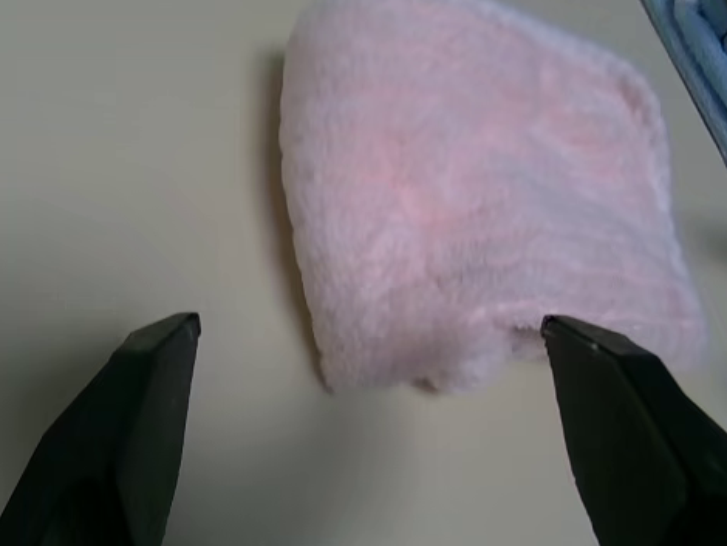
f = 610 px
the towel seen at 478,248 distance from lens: 18 centimetres.
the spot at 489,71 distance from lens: 20 centimetres.
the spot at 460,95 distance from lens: 19 centimetres.
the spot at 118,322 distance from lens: 15 centimetres.
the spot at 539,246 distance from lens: 19 centimetres.
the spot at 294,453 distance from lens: 16 centimetres.
